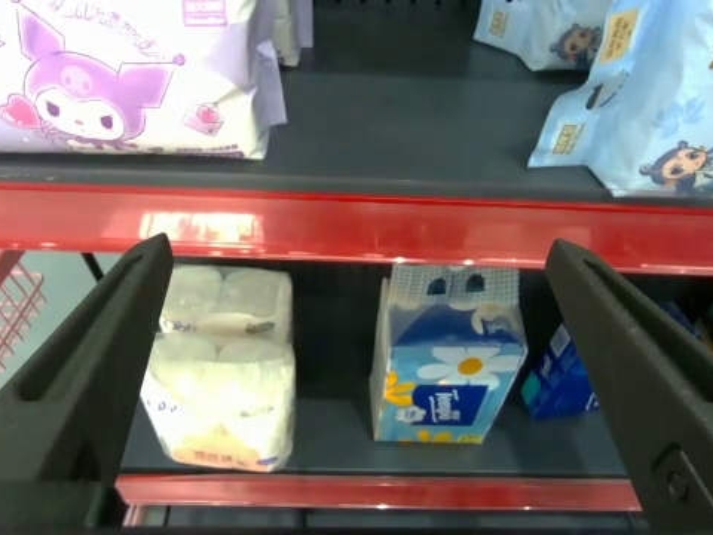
Need depth of pixel (82,424) from the camera. Give it in inches.
approximately 2.9 in
Compute the depth of pixel (106,73) in camera coordinates. Give it in inches.
approximately 9.5 in
pixel (510,474) or pixel (627,358) nearer to camera
pixel (627,358)
Tell me whether pixel (528,52) is closer to the camera than pixel (204,349). Answer yes or no.
yes
In the actual world, pixel (528,52) is how far from pixel (190,228)? Give it in inches.
approximately 12.6 in
How far apart are pixel (106,73) and pixel (204,349) in real space, point to point? Give it in inches.
approximately 13.2 in
